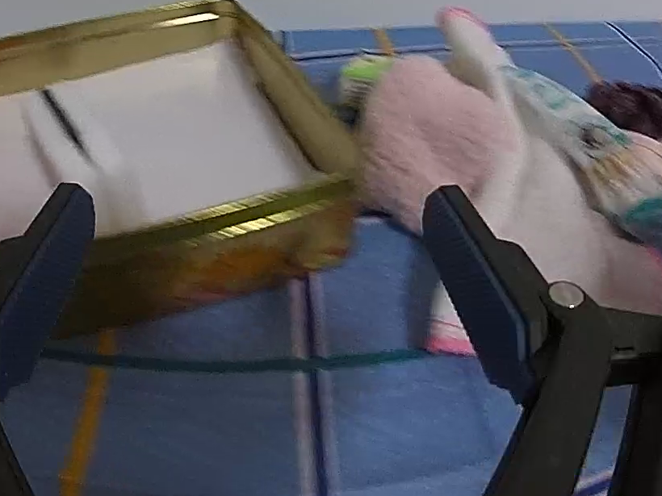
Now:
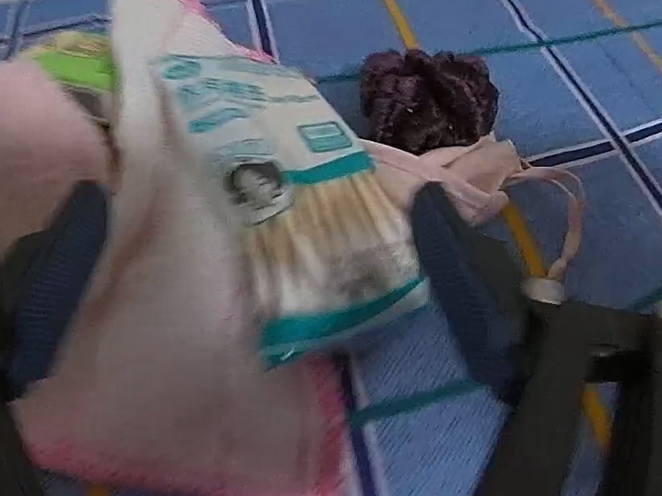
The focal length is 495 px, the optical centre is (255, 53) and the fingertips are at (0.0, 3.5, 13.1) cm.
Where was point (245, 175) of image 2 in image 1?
[596, 130]
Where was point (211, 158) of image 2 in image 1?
[570, 123]
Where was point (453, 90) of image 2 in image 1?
[655, 103]
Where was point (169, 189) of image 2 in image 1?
[534, 146]
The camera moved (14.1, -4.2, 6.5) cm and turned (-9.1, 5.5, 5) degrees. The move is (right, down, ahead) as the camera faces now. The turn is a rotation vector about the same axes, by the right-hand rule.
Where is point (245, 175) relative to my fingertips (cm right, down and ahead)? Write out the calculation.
Same point in image 1: (596, 130)
Lens distortion: too large to triangulate
Depth ≈ 14.1 cm
Right of the camera = (x - centre x) * depth / focal length = (245 - 255) * 14.1 / 495 = -0.3 cm
Down from the camera = (y - centre y) * depth / focal length = (175 - 53) * 14.1 / 495 = 3.5 cm
From the fingertips = (right, down, depth) - fingertips = (-0.3, 3.5, 14.1) - (0.0, 3.5, 13.1) = (-0.3, 0.0, 1.0) cm
If I closed now, would that point be between the fingertips? maybe
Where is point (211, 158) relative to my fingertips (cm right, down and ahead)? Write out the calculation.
Same point in image 1: (570, 123)
Lens distortion: too large to triangulate
Depth ≈ 14.5 cm
Right of the camera = (x - centre x) * depth / focal length = (211 - 255) * 14.5 / 495 = -1.3 cm
Down from the camera = (y - centre y) * depth / focal length = (158 - 53) * 14.5 / 495 = 3.1 cm
From the fingertips = (right, down, depth) - fingertips = (-1.3, 3.1, 14.5) - (0.0, 3.5, 13.1) = (-1.3, -0.4, 1.4) cm
If I closed now, would that point be between the fingertips? no
